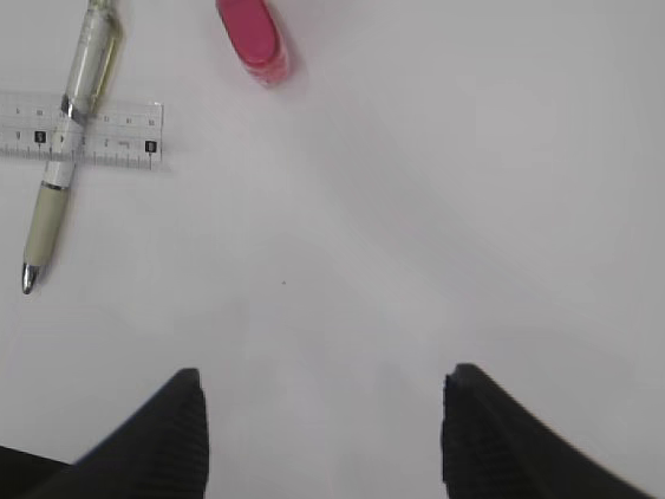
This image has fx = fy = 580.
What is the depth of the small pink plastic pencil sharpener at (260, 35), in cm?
22.2
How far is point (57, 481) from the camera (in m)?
0.08
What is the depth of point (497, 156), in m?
0.27
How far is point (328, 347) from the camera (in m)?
0.29
